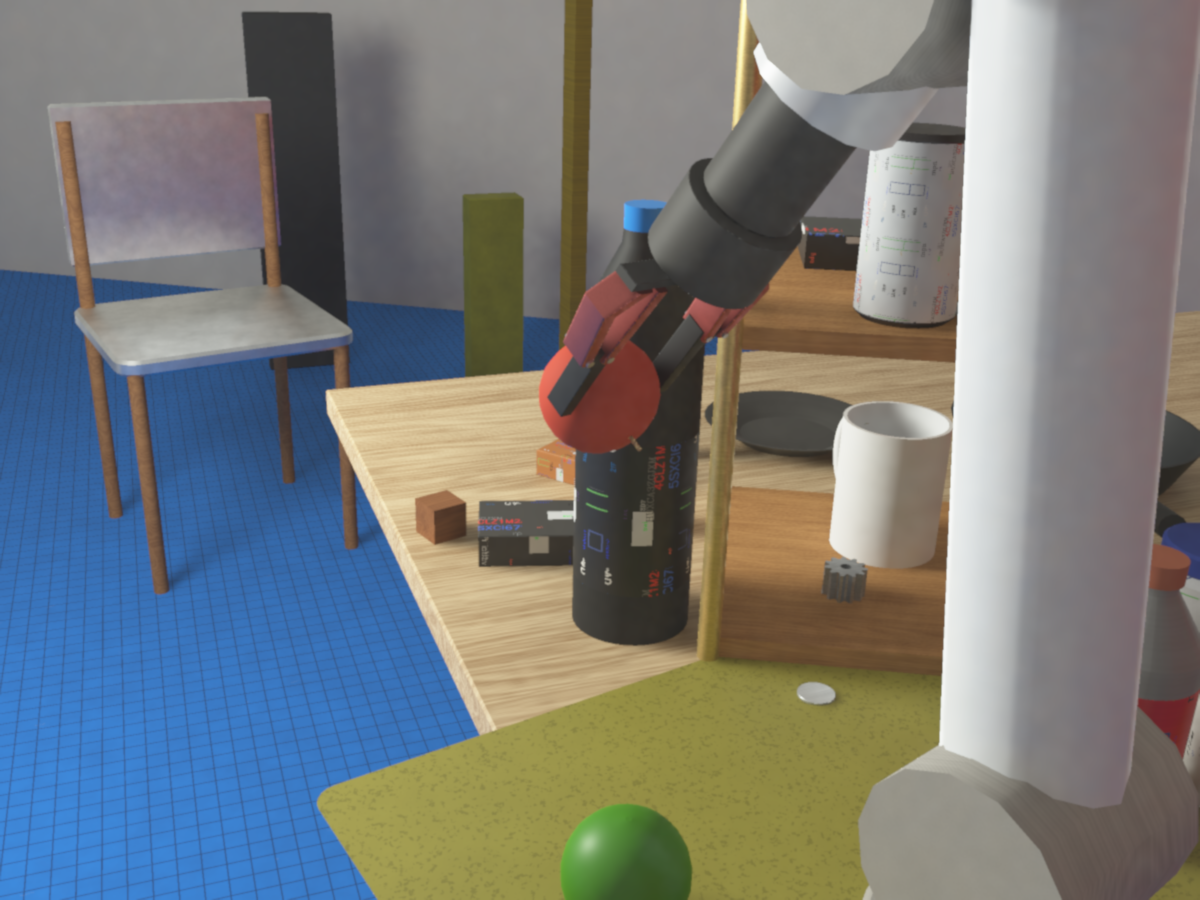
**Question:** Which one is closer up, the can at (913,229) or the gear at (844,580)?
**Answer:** The can

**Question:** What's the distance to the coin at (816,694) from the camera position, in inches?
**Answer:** ~32.3 in

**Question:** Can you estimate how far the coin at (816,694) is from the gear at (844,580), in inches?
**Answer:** ~4.5 in

